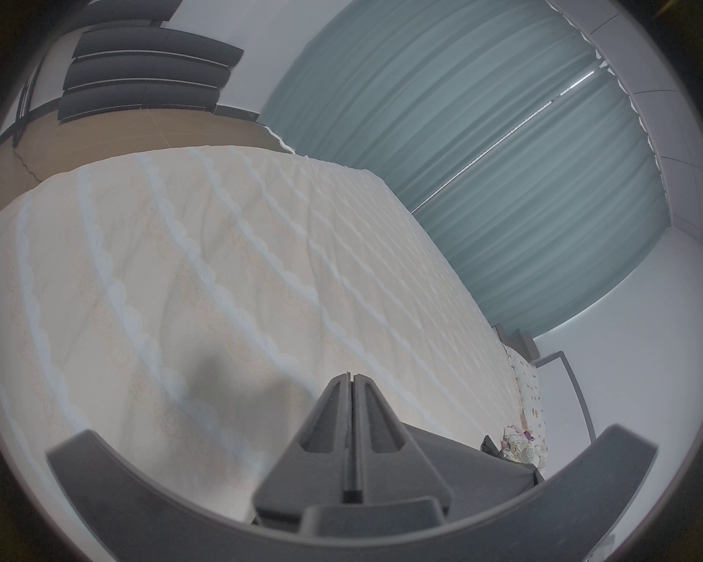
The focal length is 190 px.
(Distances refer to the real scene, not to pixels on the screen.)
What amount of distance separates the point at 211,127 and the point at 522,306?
296.4 centimetres

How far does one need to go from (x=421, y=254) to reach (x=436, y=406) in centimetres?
54.4

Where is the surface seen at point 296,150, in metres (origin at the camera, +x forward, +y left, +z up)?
(1.510, 0.502, 1.207)

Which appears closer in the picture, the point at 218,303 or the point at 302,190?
the point at 218,303

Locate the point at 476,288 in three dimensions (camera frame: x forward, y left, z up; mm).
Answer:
(1429, -1071, -63)

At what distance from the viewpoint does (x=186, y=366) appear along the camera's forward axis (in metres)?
0.10

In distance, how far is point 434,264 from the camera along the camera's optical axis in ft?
2.53

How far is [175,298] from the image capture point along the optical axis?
0.12 metres

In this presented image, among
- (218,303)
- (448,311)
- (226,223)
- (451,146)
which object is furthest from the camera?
(451,146)

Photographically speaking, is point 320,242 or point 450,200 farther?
point 450,200

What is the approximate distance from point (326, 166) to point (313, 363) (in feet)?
1.82

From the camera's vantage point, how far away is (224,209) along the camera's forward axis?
19.6 cm

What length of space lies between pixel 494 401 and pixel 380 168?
154.7 centimetres

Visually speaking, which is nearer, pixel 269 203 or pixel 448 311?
pixel 269 203

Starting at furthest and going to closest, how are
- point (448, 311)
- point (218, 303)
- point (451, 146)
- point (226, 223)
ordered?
1. point (451, 146)
2. point (448, 311)
3. point (226, 223)
4. point (218, 303)

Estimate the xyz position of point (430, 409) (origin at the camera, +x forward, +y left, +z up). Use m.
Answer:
(0.256, -0.129, -0.208)

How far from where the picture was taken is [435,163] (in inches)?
45.17

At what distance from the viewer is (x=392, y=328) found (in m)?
0.30

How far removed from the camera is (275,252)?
223 mm

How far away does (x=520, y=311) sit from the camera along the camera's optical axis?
136.3 centimetres

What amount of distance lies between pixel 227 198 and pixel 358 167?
143.2 cm

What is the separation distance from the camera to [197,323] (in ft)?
0.41

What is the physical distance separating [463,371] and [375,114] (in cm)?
165.4
